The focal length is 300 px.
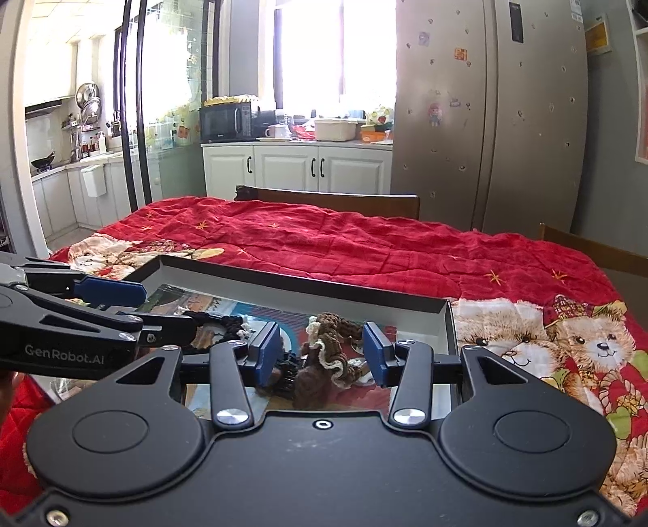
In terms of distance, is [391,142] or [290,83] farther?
[290,83]

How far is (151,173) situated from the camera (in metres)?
1.770

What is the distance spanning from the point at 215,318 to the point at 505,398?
0.223 meters

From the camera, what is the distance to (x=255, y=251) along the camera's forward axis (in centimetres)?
42.3

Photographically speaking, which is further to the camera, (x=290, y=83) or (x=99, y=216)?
(x=99, y=216)

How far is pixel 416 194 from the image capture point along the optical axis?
4.154 ft

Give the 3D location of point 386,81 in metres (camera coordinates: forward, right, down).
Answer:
(1.780, 0.440, -1.182)

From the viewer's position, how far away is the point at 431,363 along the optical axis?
8.0cm

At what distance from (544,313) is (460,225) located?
1064 mm

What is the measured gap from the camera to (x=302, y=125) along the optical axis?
1.942m

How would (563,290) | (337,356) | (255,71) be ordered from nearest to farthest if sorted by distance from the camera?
1. (337,356)
2. (563,290)
3. (255,71)

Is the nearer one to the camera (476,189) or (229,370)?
(229,370)

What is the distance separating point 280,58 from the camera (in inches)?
77.33

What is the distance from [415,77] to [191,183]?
1.758 meters

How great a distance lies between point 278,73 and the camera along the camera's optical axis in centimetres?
200.8

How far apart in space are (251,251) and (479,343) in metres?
0.315

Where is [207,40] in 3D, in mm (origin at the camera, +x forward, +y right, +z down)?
(1812, -905, -1695)

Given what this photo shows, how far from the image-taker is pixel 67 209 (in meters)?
2.560

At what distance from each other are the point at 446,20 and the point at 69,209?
3889mm

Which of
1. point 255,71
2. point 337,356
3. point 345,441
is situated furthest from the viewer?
point 255,71

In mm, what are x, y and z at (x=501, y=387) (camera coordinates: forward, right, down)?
(59, 44, 33)

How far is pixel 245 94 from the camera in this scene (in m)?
2.068

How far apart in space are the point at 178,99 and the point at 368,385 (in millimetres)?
2288
